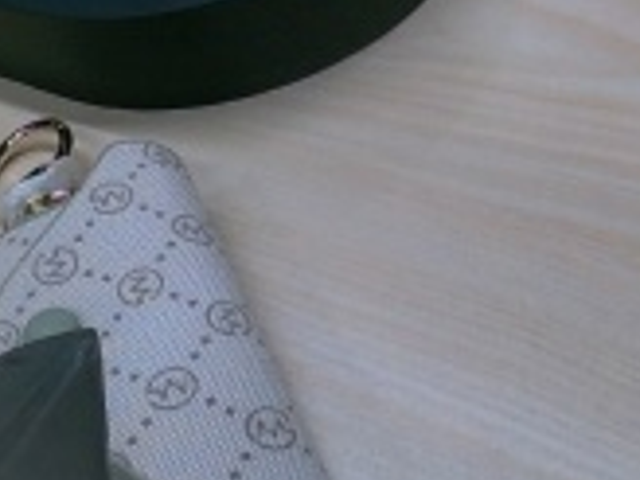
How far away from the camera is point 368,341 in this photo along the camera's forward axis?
0.17 meters

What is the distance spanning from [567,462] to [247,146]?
10.8cm

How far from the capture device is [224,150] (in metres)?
0.21

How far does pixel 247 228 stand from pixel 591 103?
0.08m

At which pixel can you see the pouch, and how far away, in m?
[161, 458], 0.133 m

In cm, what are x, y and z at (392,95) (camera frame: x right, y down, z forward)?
(1.8, -3.5, 21.1)

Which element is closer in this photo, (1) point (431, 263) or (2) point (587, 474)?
(2) point (587, 474)

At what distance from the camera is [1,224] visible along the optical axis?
206mm

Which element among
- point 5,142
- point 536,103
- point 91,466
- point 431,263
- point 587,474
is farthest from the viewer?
point 5,142

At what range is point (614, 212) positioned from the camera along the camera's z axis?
17.7cm

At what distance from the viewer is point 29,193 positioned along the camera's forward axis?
0.20 m

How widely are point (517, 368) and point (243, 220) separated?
0.07 metres

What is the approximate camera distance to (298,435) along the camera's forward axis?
0.459ft

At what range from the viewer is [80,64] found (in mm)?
218

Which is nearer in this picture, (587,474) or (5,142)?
(587,474)

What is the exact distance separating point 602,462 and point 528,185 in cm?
6.5

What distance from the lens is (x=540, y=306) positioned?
167 mm

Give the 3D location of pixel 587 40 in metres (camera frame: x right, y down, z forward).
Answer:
(0.065, -0.048, 0.209)
